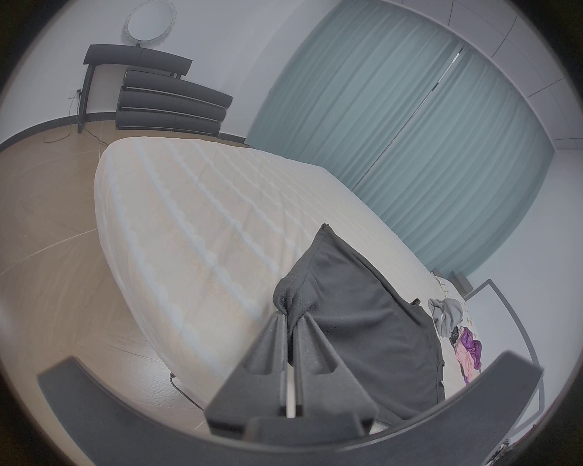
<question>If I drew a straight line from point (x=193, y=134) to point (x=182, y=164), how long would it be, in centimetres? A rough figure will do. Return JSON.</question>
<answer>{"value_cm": 168}</answer>
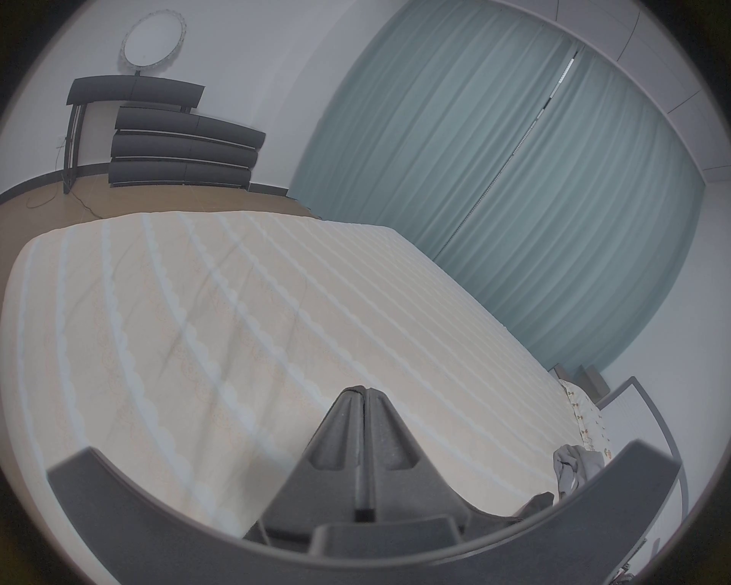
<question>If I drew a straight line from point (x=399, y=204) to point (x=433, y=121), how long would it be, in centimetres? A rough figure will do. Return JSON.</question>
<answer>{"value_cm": 69}</answer>
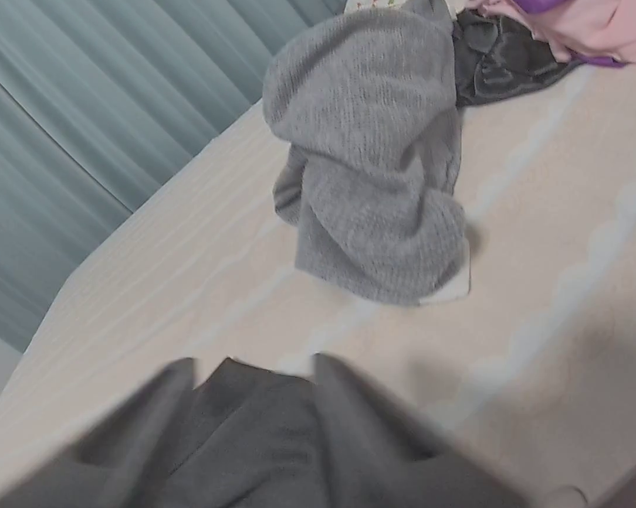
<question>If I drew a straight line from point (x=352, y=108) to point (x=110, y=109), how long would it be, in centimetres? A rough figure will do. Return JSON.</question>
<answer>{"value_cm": 133}</answer>
